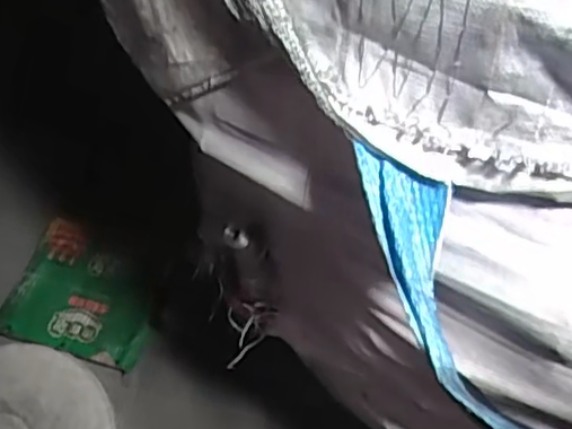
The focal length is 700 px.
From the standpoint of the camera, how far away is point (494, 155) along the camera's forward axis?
487mm

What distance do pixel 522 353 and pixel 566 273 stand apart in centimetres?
8.1

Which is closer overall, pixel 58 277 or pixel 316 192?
pixel 316 192

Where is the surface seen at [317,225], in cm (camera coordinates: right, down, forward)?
(2.6, 0.9, 59.0)

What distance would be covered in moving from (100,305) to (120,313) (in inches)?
1.59

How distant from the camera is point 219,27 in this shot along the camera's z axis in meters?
0.53

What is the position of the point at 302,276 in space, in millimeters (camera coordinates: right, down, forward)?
(16, 58, 670)

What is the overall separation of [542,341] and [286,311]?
298mm

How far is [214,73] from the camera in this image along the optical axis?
22.44 inches

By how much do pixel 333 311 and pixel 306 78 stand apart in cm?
26.5

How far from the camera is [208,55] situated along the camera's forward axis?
1.842 ft

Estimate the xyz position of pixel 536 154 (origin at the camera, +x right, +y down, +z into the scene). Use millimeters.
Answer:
(166, -40, 477)

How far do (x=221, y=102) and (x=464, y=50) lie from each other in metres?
0.22

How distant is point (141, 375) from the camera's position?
47.39 inches

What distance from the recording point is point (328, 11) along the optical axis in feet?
1.58

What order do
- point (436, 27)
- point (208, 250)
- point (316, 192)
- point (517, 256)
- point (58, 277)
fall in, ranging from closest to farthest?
point (436, 27)
point (517, 256)
point (316, 192)
point (208, 250)
point (58, 277)

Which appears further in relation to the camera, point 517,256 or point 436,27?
point 517,256

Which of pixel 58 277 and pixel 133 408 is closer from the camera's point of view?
pixel 133 408

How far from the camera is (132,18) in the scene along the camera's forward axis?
1.945ft

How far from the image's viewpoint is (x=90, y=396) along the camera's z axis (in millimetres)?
1186

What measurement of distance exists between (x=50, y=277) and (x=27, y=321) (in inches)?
3.91

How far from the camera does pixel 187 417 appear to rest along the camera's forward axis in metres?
1.15

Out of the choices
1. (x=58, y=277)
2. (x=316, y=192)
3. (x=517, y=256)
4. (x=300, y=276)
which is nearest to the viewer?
(x=517, y=256)
